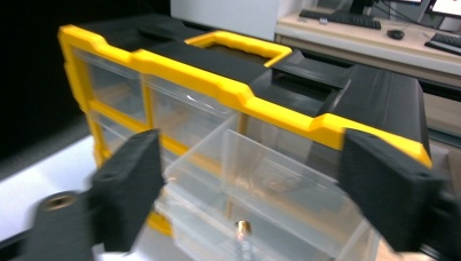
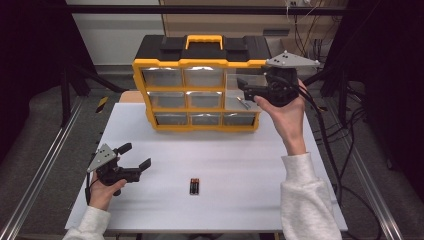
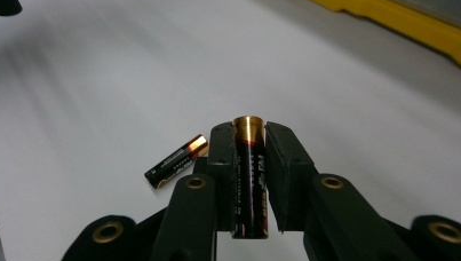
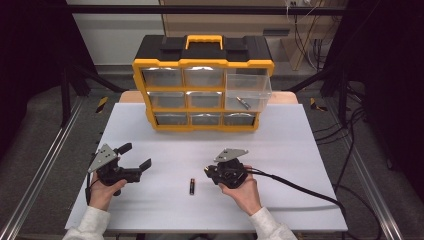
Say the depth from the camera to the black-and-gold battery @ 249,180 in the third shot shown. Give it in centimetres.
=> 9.1 cm
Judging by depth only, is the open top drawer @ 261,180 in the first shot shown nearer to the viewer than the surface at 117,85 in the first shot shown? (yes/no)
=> yes
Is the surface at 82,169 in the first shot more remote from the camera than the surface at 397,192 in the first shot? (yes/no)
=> yes
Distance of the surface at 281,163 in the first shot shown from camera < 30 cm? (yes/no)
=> yes
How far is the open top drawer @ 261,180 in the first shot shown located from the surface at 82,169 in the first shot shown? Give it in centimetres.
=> 47.3 cm
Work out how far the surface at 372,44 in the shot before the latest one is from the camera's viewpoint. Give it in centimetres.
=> 22.9 cm
